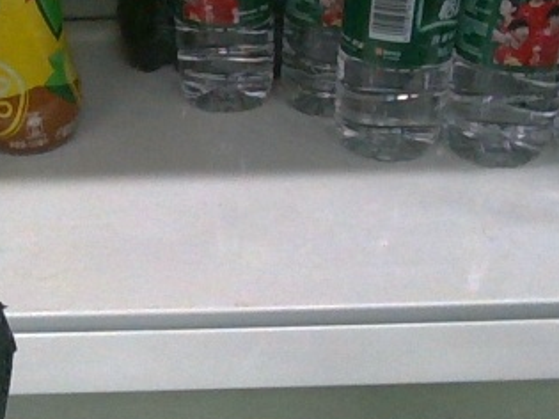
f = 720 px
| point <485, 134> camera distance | 41 centimeters. |
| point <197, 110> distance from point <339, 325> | 21 centimeters. |
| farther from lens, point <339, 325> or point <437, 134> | Point <437, 134>. |
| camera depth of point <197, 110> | 47 centimeters. |
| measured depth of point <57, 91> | 40 centimeters. |
